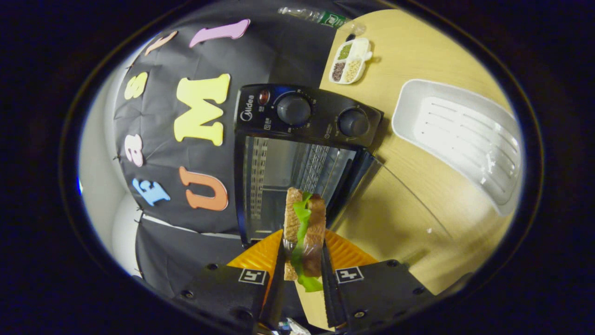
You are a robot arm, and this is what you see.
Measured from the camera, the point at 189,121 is 50 cm away.
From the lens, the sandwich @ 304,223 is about 11 cm away.
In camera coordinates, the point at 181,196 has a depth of 70 cm.
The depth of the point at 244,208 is 23 cm.
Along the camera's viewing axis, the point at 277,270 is 7 cm out.
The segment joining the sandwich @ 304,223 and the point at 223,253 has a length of 104 cm.
